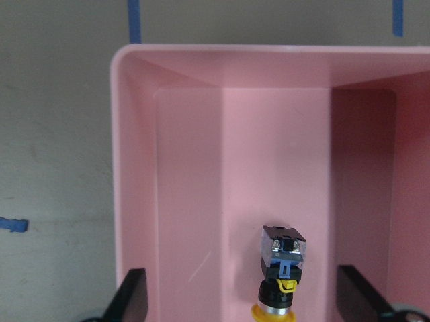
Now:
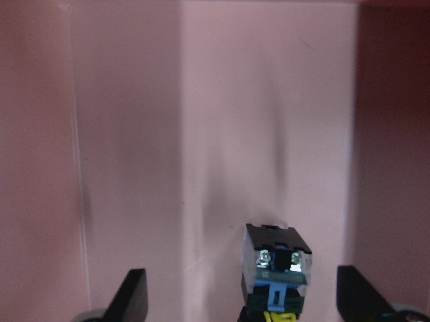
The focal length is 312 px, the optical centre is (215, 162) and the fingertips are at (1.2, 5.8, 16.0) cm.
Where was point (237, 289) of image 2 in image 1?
[257, 270]
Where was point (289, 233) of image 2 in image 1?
[292, 231]
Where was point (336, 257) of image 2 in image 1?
[323, 247]
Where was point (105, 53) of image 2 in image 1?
[177, 120]
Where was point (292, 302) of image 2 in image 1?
[294, 272]
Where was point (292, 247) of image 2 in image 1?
[293, 238]
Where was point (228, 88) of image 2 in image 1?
[252, 140]
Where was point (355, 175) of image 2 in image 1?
[333, 194]
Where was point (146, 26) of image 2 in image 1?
[201, 104]
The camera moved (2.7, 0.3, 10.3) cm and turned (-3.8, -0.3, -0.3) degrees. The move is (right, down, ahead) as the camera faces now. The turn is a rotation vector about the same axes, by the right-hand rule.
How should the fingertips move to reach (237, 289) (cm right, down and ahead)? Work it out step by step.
In image 1: (257, 270)
Lens distortion: small
Corrected for the turn = (257, 270) rotated by (3.8, 0.3, 0.3) degrees = (257, 248)
Shift in y = 248 - 289 = -41 px
Pixels from centre = 248 - 162 = 86 px
Depth = (focal length * move down - pixels from centre * move ahead) / shift = (312 * 0.3 - 86 * 10.3) / (-41) = (93.6 - 885.8) / (-41) = -792.2 / (-41) = 19.3 cm
Right of the camera = (x - centre x) * depth / focal length = (237 - 215) * 19.3 / 312 = 1.4 cm
Down from the camera = (y - centre y) * depth / focal length = (289 - 162) * 19.3 / 312 = 7.9 cm
Offset = (right, down, depth) - fingertips = (1.4, 7.9, 19.3) - (1.2, 5.8, 16.0) = (0.2, 2.1, 3.3) cm
Between the fingers? no
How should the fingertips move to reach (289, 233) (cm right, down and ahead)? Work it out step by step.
In image 1: (292, 231)
Lens distortion: small
Corrected for the turn = (292, 231) rotated by (3.8, 0.3, 0.3) degrees = (292, 210)
Shift in y = 210 - 233 = -23 px
Pixels from centre = 210 - 162 = 48 px
Depth = (focal length * move down - pixels from centre * move ahead) / shift = (312 * 0.3 - 48 * 10.3) / (-23) = (93.6 - 494.4) / (-23) = -400.8 / (-23) = 17.4 cm
Right of the camera = (x - centre x) * depth / focal length = (289 - 215) * 17.4 / 312 = 4.1 cm
Down from the camera = (y - centre y) * depth / focal length = (233 - 162) * 17.4 / 312 = 4.0 cm
Offset = (right, down, depth) - fingertips = (4.1, 4.0, 17.4) - (1.2, 5.8, 16.0) = (2.9, -1.8, 1.4) cm
Between the fingers? no
